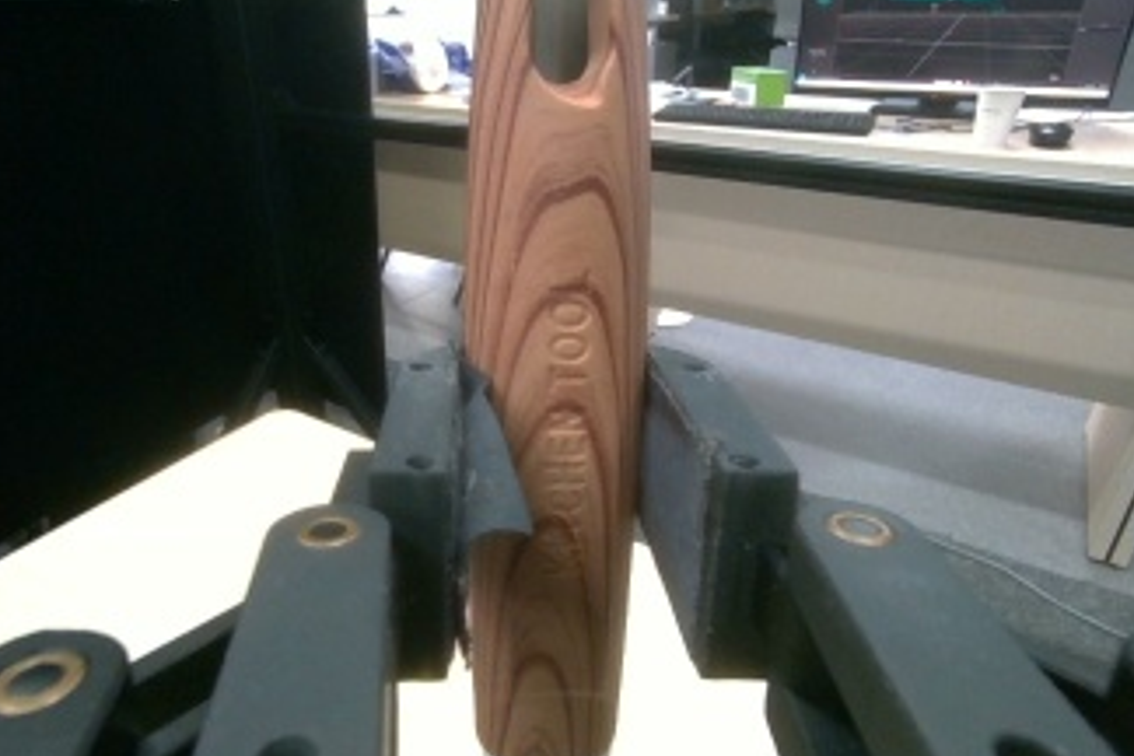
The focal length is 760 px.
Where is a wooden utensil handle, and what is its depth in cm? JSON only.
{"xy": [558, 152], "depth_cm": 8.9}
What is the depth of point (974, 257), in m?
1.309
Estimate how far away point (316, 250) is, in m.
1.531
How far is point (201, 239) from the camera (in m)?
1.447
